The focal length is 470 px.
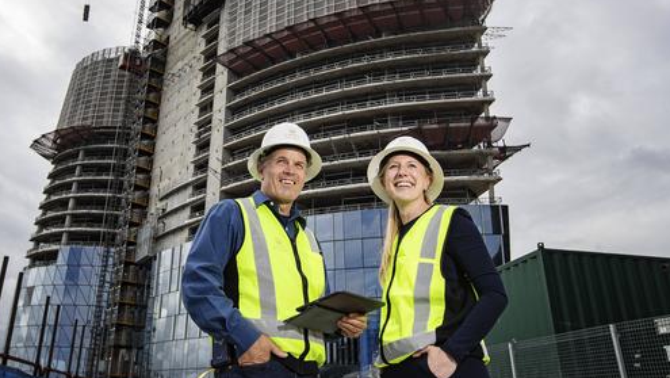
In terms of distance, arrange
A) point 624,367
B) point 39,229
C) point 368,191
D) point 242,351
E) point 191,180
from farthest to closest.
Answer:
point 39,229
point 191,180
point 368,191
point 624,367
point 242,351

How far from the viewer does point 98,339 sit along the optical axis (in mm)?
44016

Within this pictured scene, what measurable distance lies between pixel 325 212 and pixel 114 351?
25.8m

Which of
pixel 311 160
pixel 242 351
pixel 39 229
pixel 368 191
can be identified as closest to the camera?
pixel 242 351

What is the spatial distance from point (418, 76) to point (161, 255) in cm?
2781

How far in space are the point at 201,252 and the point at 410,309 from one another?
3.17 ft

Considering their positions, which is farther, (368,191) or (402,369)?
(368,191)

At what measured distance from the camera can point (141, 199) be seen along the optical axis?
49611mm

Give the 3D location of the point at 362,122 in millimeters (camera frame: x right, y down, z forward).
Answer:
(2137, -5390, 38891)

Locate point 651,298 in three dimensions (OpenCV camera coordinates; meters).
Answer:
(6.15, 2.16, 9.64)

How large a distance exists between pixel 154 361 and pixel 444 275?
141 feet

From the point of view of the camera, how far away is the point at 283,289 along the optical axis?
2097 mm

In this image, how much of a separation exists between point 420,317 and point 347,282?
29.1 m

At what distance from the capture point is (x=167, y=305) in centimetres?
3969

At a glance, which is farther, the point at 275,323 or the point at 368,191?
the point at 368,191

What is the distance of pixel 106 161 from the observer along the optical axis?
5754cm

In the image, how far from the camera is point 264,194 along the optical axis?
238 cm

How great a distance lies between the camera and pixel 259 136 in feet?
129

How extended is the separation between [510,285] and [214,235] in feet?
31.4

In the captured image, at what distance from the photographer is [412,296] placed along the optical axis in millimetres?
2128

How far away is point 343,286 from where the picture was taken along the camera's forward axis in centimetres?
3089

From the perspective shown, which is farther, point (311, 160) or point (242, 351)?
point (311, 160)

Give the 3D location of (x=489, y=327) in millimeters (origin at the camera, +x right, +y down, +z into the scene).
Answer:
(635, 574, 1981)
